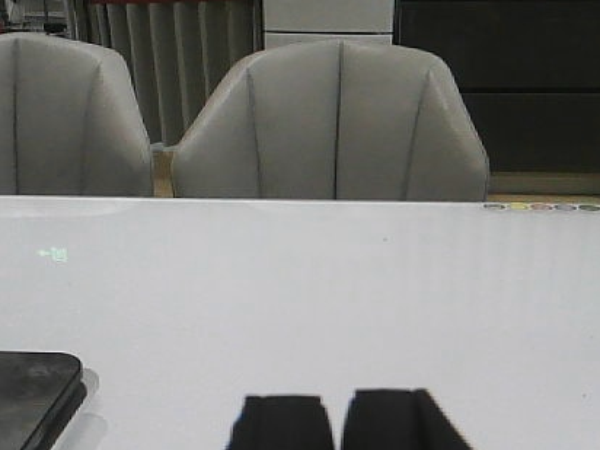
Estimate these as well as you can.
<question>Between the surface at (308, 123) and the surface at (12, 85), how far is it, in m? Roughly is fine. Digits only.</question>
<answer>0.50</answer>
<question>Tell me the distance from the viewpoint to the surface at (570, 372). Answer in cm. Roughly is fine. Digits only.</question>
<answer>51</answer>
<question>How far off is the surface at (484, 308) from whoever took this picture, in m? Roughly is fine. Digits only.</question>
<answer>0.61</answer>
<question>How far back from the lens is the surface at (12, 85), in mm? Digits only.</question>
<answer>1227</answer>
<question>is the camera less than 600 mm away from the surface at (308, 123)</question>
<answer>No.</answer>
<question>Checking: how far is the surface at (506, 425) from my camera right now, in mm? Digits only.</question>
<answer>454</answer>
